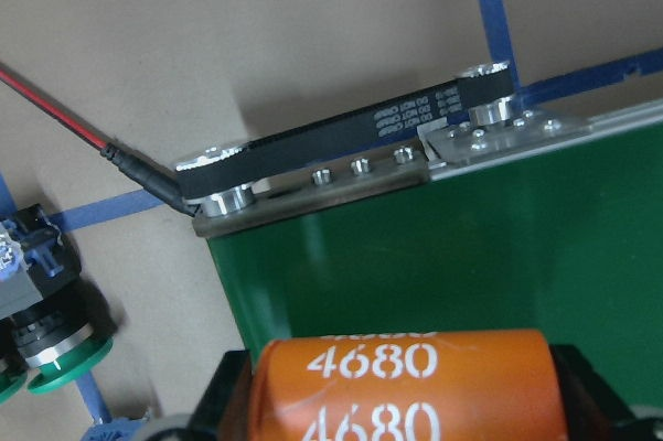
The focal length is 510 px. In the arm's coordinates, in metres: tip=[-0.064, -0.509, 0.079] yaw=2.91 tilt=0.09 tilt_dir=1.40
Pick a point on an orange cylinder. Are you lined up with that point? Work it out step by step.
Orange cylinder: at (432, 386)
Spot straight below the gripper: (391, 332)
Error right in the picture ~ 0.007 m
Error up in the picture ~ 0.012 m, after correcting for the viewing angle (in raw pixels, the point is below the landing spot)
Picture right, in the arm's axes = (cos(yaw), sin(yaw)) = (cos(2.91), sin(2.91)) = (-0.973, 0.230)
Picture up, in the arm's axes = (-sin(yaw), cos(yaw)) = (-0.230, -0.973)
Move = error right * picture right + error up * picture up = 0.007 * (-0.973, 0.230) + 0.012 * (-0.230, -0.973) = (-0.010, -0.010) m
Target = tip + move = (-0.064, -0.509) + (-0.010, -0.010) = (-0.074, -0.519) m
Length of the move = sqrt((-0.010)**2 + (-0.010)**2) = 0.014 m
Lined up (within 0.02 m)? 0.014 < 0.02, so yes
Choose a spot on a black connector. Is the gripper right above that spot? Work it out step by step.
Black connector: at (156, 182)
Spot straight below the gripper: (391, 332)
Error right in the picture ~ -0.103 m
Error up in the picture ~ 0.043 m
Picture right, in the arm's axes = (cos(yaw), sin(yaw)) = (cos(2.91), sin(2.91)) = (-0.973, 0.230)
Picture up, in the arm's axes = (-sin(yaw), cos(yaw)) = (-0.230, -0.973)
Move = error right * picture right + error up * picture up = -0.103 * (-0.973, 0.230) + 0.043 * (-0.230, -0.973) = (0.090, -0.066) m
Target = tip + move = (-0.064, -0.509) + (0.090, -0.066) = (0.026, -0.575) m
Length of the move = sqrt(0.090**2 + (-0.066)**2) = 0.112 m
Lined up (within 0.02 m)? 0.112 >= 0.02, so no
